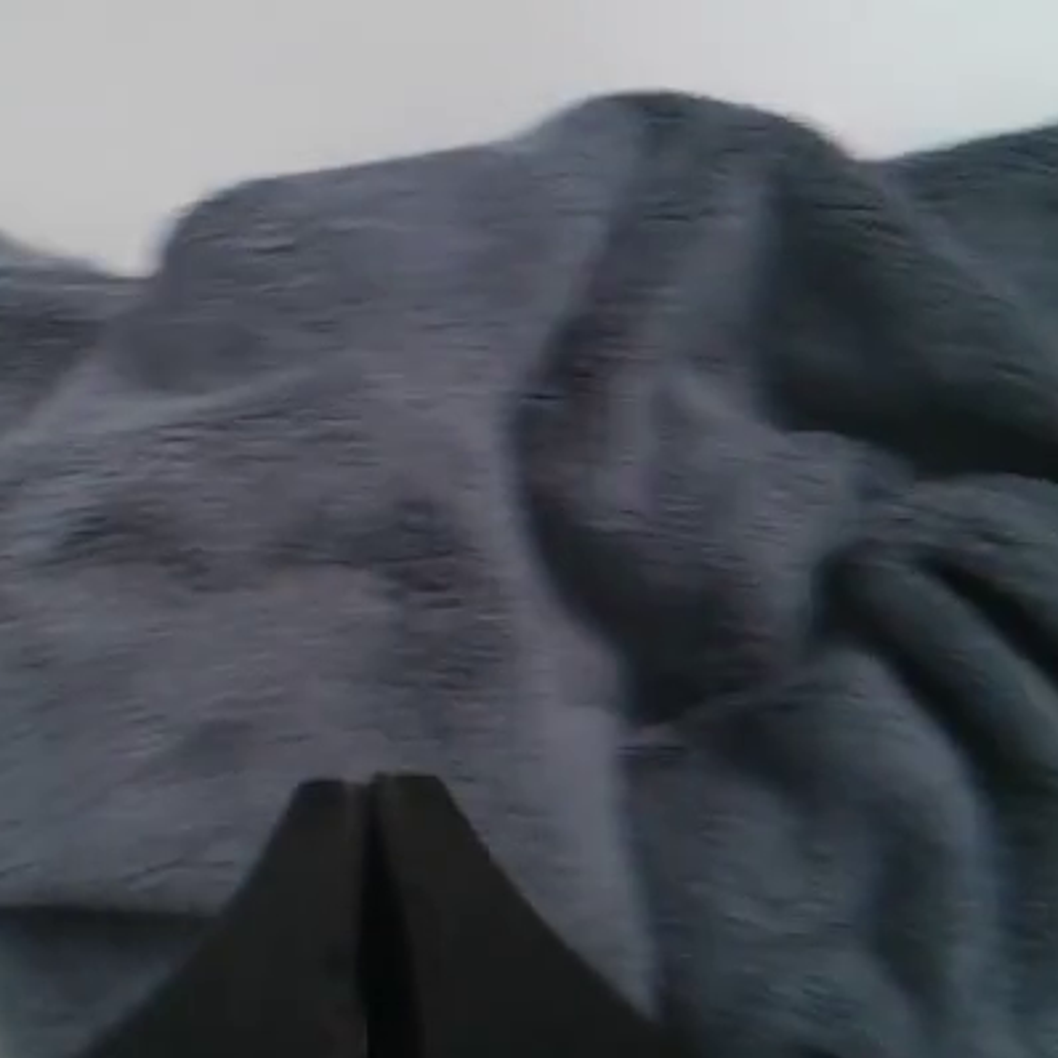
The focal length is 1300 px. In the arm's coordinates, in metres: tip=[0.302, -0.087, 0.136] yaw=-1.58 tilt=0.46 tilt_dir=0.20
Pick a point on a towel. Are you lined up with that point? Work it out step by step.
Towel: at (689, 479)
Spot straight below the gripper: (439, 798)
Gap right in the image ≈ 0.046 m
Gap up in the image ≈ 0.060 m
Image right, in the arm's axes = (cos(yaw), sin(yaw)) = (cos(-1.58), sin(-1.58)) = (-0.009, -1.000)
Image up, in the arm's axes = (-sin(yaw), cos(yaw)) = (1.000, -0.009)
Move = gap right * image right + gap up * image up = 0.046 * (-0.009, -1.000) + 0.060 * (1.000, -0.009) = (0.060, -0.047) m
Goal = tip + move = (0.302, -0.087) + (0.060, -0.047) = (0.362, -0.134) m
Length of the move = sqrt(0.060^2 + (-0.047)^2) = 0.076 m
Lined up (within 0.02 m)? 0.076 >= 0.02, so no
